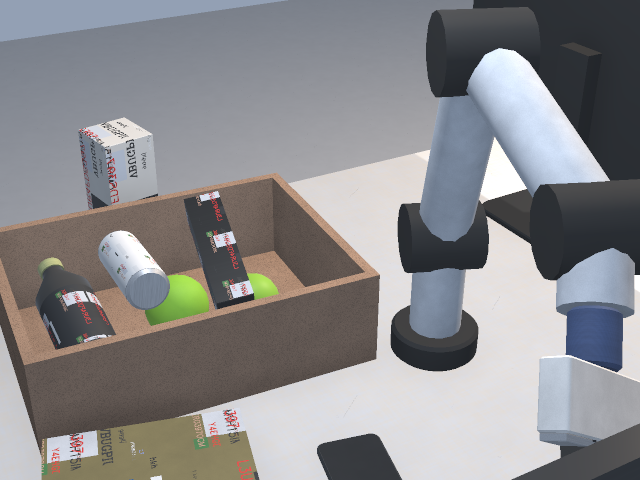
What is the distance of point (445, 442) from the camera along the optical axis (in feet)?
3.302

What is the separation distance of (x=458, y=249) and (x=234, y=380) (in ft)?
0.953

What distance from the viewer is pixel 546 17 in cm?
134.6

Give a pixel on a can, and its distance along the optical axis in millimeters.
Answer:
(134,270), 1082 millimeters

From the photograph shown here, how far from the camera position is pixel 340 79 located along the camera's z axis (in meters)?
4.686

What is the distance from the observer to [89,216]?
1.202 metres

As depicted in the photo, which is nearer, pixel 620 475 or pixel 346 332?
pixel 620 475

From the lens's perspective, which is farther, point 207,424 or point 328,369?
point 328,369

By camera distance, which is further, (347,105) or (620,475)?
(347,105)

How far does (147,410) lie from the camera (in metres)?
1.018

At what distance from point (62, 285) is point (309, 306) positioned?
0.295m

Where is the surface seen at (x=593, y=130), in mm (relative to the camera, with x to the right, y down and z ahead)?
(386, -155, 1321)

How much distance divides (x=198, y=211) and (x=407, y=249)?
0.278 metres

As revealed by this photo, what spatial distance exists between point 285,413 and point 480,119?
39.2 centimetres

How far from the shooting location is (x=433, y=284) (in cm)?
107.6

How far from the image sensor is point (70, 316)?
41.98 inches

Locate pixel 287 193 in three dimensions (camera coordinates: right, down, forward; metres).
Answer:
(-0.044, -0.062, 1.255)

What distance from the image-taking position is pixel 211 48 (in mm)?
5103
